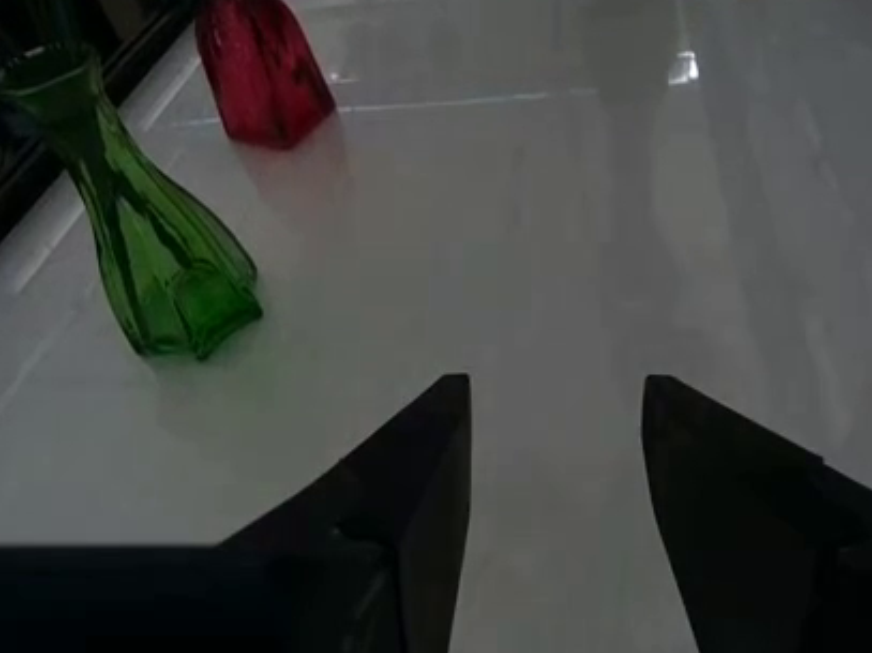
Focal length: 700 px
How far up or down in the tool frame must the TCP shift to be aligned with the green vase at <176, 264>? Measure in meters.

down by 0.032 m

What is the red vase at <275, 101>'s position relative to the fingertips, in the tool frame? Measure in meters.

left by 0.142 m; up by 0.022 m; forward by 0.314 m

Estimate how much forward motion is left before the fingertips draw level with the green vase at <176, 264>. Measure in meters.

0.177 m

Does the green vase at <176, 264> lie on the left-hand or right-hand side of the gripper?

left

